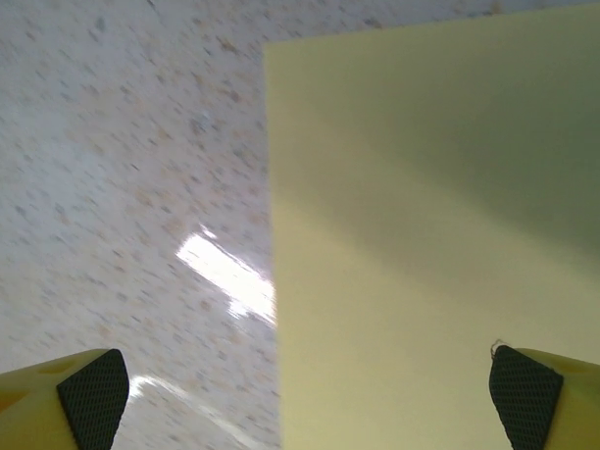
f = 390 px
The range from the camera to pixel (449, 56) is 12.7 centimeters.
The actual distance between pixel (59, 419) and pixel (449, 56) is close to 14.4 centimeters.
distance from pixel (294, 174) to pixel (36, 324) is roughly 17.3 centimeters
In this image, the depth of pixel (540, 51) is roughly 11.9 centimeters.
Checking pixel (305, 21) against pixel (501, 368), the farther from the camera turns out to be pixel (305, 21).
Ranking pixel (294, 174) and pixel (36, 324) by depth, the farther comes out as pixel (36, 324).
